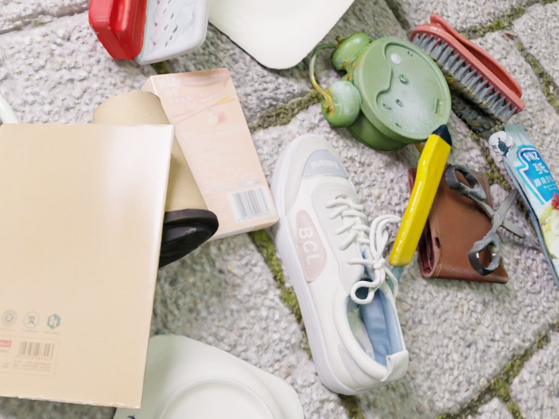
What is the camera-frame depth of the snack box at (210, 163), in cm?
67.0
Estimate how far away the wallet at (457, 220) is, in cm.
76.4
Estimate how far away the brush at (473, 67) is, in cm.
83.0
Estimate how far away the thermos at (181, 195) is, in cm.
60.2
